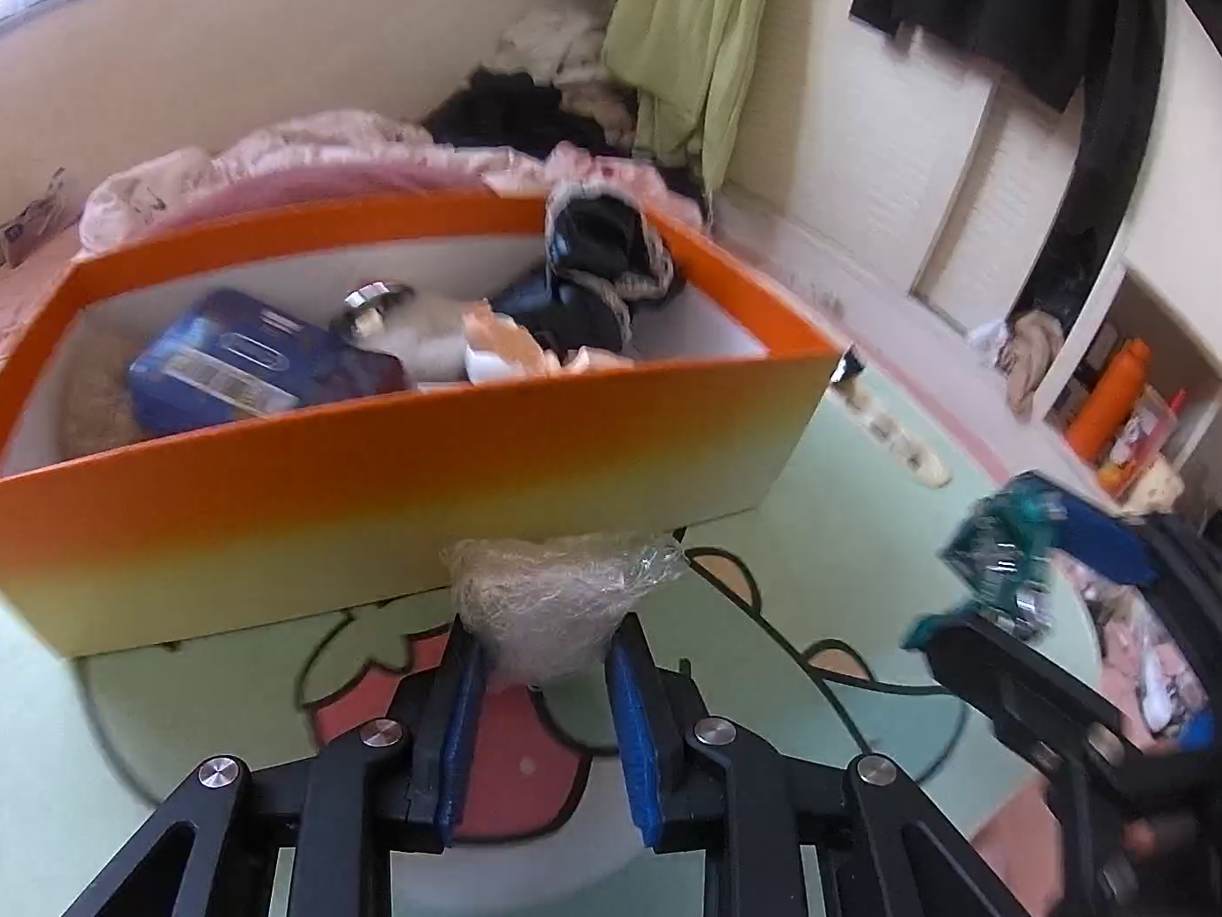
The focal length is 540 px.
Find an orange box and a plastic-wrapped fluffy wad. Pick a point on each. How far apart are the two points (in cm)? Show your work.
Orange box: pixel (387, 502), depth ≈ 10.9 cm
Plastic-wrapped fluffy wad: pixel (559, 612), depth ≈ 10.7 cm
Gap in the image plane ≈ 4.1 cm
Depth gap = 10.9 - 10.7 = 0.2 cm
Total distance = sqrt(gap in the image plane^2 + depth gap^2) = sqrt(4.1^2 + 0.2^2) = 4.1 cm
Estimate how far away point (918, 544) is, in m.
0.18
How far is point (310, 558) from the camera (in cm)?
11.2
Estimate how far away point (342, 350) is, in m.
0.17
